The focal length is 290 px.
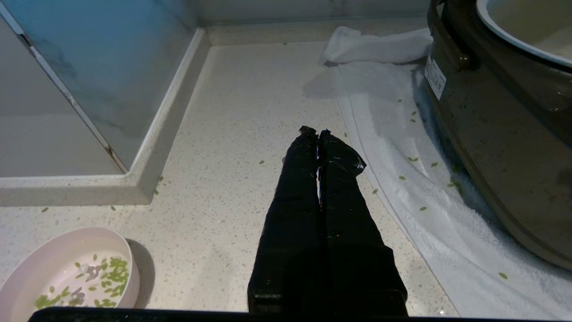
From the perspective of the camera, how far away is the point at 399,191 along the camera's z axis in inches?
14.49

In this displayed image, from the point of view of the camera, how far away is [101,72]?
31.2 centimetres

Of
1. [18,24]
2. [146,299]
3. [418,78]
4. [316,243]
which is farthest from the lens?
[418,78]

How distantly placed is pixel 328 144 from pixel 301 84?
0.430 meters

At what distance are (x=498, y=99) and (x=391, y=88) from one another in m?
0.249

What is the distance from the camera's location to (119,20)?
0.347m

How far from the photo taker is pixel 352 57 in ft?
1.835

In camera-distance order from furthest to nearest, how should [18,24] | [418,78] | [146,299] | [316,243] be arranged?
1. [418,78]
2. [146,299]
3. [18,24]
4. [316,243]

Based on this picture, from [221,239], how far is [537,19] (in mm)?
506

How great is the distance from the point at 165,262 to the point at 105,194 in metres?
0.122

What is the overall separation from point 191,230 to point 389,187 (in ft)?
0.830

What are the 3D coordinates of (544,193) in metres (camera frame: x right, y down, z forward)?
(0.213, 0.023, 0.241)

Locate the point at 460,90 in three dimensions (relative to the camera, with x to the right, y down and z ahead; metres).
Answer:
(0.190, -0.084, 0.319)

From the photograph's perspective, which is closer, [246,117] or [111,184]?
[111,184]

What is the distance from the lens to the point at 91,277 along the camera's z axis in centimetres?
30.2

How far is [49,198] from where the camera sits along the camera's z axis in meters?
0.370

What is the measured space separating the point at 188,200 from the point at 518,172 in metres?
0.360

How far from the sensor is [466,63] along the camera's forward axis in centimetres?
29.5

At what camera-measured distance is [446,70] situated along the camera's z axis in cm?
34.5

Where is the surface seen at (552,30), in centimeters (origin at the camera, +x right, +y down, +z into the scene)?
(36.1, -18.7, 39.7)

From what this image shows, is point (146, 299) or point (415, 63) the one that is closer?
point (146, 299)

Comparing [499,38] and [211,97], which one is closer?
[499,38]

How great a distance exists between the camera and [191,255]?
0.329m
